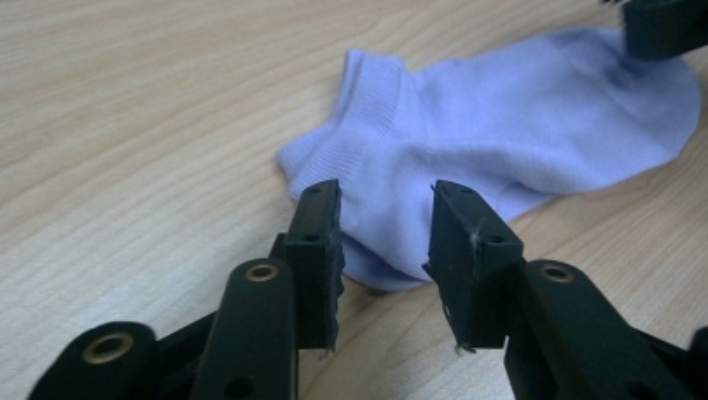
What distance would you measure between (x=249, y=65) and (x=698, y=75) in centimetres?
23.8

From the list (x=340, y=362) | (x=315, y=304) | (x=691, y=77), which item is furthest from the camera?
(x=691, y=77)

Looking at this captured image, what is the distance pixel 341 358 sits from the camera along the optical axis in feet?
0.388

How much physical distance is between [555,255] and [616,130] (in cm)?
6.9

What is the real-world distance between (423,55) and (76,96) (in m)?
0.155

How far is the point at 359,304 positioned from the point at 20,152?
0.135 meters

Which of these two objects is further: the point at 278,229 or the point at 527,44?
the point at 527,44

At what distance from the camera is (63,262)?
12.1 cm

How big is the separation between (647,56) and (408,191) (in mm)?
142

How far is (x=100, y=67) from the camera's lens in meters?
0.161

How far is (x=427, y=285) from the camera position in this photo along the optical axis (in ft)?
0.434

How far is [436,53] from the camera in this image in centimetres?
19.1

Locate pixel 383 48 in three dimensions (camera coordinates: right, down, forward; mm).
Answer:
(15, -75, 188)

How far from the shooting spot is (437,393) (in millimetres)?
117

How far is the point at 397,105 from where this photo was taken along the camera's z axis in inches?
5.43

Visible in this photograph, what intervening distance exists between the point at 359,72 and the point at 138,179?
0.091 m

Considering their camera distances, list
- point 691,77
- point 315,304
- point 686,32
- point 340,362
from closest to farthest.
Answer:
point 315,304 → point 340,362 → point 686,32 → point 691,77

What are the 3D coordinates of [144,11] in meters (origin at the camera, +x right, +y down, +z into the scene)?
(-0.100, -0.091, 0.180)

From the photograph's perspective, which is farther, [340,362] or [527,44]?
[527,44]

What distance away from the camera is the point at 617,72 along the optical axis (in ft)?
0.602

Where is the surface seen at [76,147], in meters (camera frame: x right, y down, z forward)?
(-0.105, -0.020, 0.141)

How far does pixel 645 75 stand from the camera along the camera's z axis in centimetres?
18.3

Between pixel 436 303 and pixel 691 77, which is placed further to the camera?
pixel 691 77
